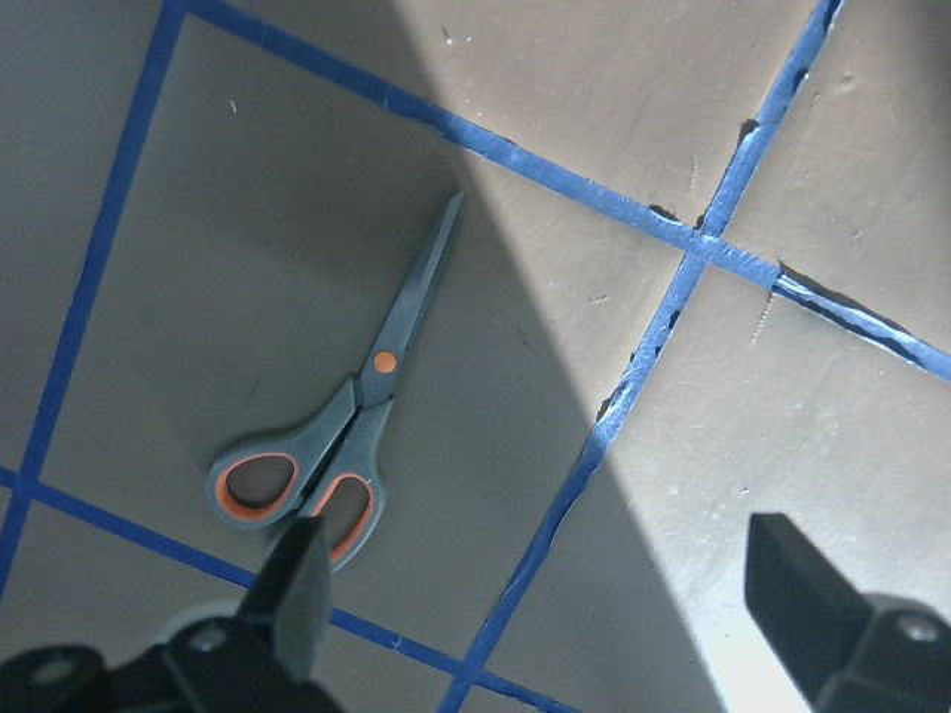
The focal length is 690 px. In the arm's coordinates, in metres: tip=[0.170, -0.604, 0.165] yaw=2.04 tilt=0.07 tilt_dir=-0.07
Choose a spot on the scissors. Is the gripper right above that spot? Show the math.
Scissors: at (312, 467)
Where the gripper would land: (532, 349)
Gap right in the image ~ -0.102 m
Gap up in the image ~ -0.055 m
Image right, in the arm's axes = (cos(yaw), sin(yaw)) = (cos(2.04), sin(2.04)) = (-0.452, 0.892)
Image up, in the arm's axes = (-sin(yaw), cos(yaw)) = (-0.892, -0.452)
Move = gap right * image right + gap up * image up = -0.102 * (-0.452, 0.892) + (-0.055) * (-0.892, -0.452) = (0.095, -0.066) m
New position = tip + move = (0.170, -0.604) + (0.095, -0.066) = (0.265, -0.670) m
Distance to move = sqrt(0.095**2 + (-0.066)**2) = 0.116 m
Lined up (within 0.02 m)? 0.116 >= 0.02, so no
